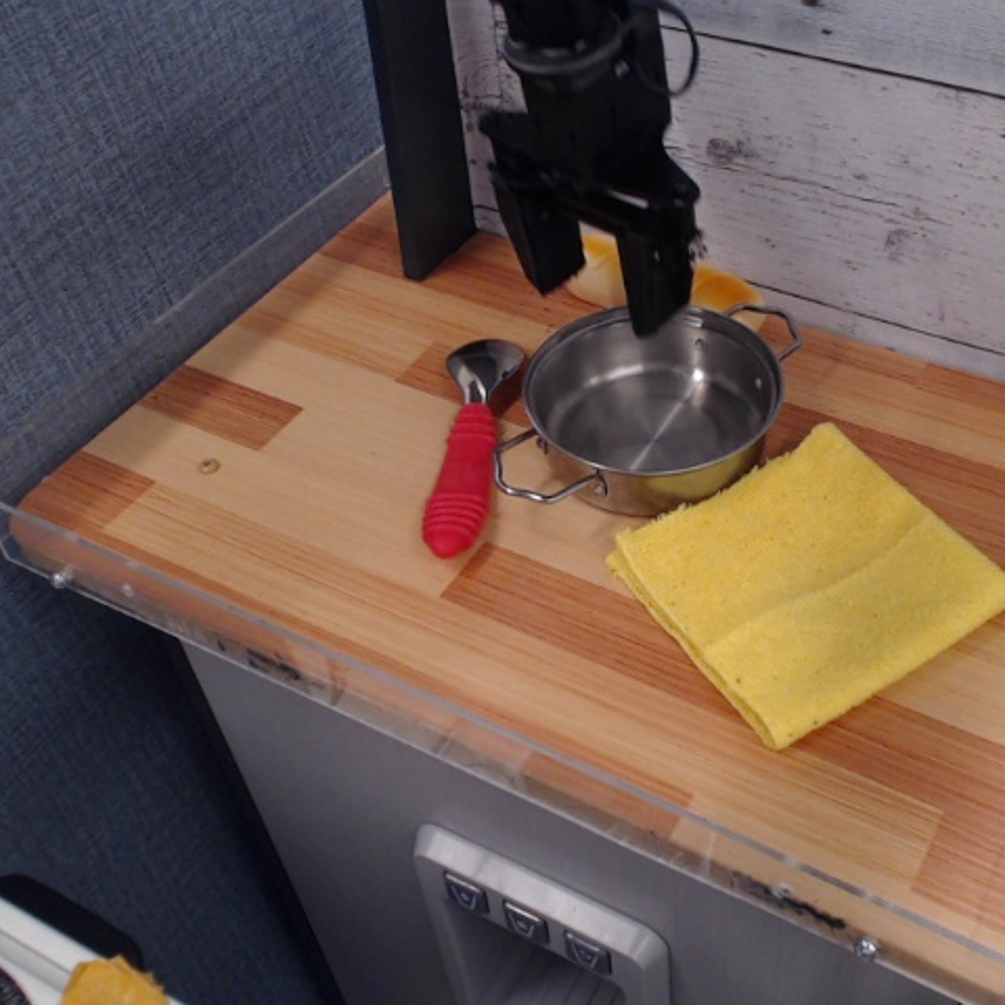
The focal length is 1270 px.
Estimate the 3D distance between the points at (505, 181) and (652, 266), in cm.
7.3
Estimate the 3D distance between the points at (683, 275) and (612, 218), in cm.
3.6
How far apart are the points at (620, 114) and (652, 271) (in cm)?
5.5
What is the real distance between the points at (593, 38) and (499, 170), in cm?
8.4
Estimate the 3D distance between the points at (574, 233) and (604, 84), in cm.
9.1
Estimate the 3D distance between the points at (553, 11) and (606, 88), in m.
0.034
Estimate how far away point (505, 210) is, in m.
0.492
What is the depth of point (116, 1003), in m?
0.252
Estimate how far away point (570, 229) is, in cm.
51.4
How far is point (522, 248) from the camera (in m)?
0.502
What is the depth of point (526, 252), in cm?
50.2
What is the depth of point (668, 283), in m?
0.483
